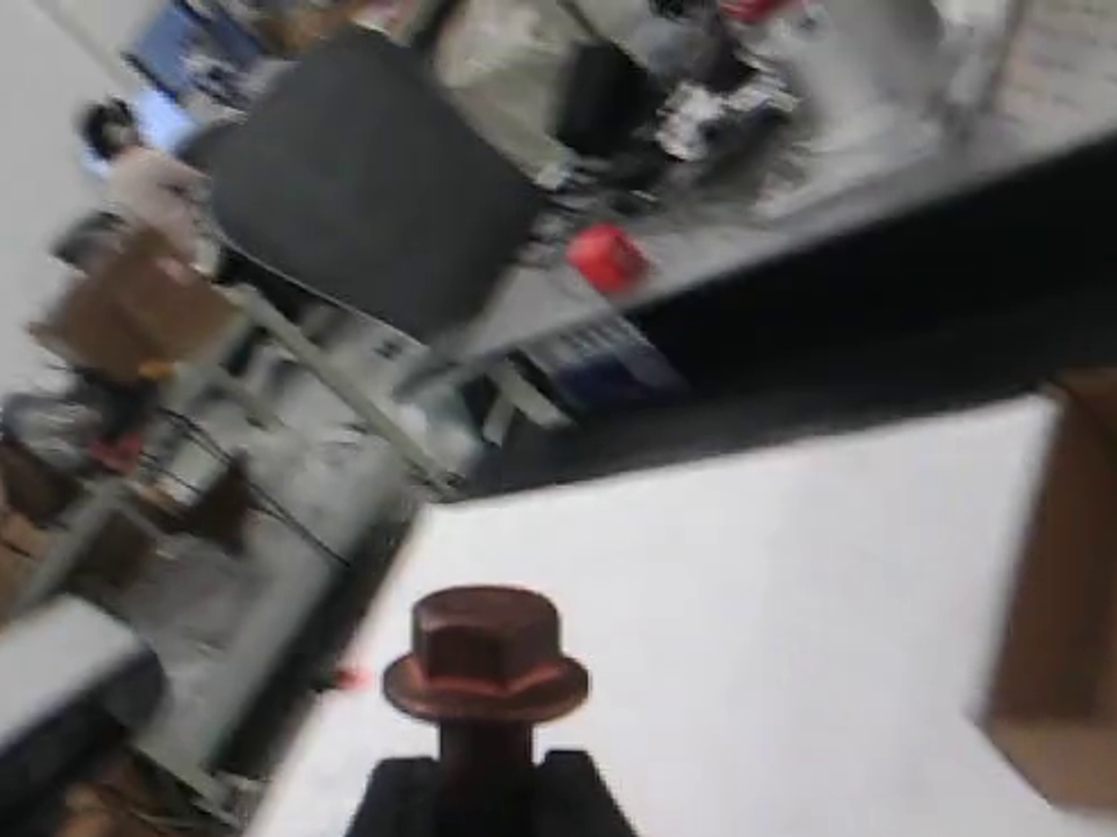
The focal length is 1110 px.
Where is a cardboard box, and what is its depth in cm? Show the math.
Position in the image: (1113, 527)
Edge pixels: (1089, 377), (1089, 806)
Span in pixels = 806 − 377 = 429 px
True span ≈ 16.3 cm
Distance = focal length × true span ÷ span in pixels = 1110 × 16.3 ÷ 429 = 42.2 cm
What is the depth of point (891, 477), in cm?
56.4
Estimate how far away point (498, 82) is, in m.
2.301
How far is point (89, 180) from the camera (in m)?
3.072
